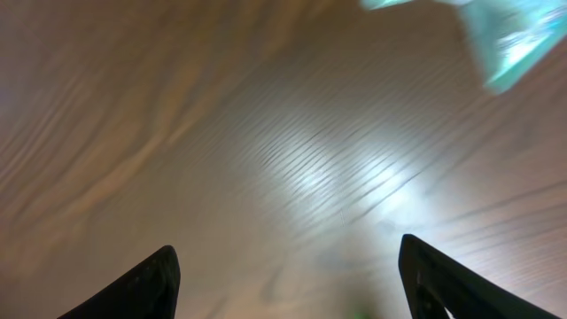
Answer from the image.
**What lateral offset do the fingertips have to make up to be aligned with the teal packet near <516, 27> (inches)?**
right by 5.9 in

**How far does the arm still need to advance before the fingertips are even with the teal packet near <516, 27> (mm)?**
128 mm

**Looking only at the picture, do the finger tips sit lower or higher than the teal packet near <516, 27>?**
lower

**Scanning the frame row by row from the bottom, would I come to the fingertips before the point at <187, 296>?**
no

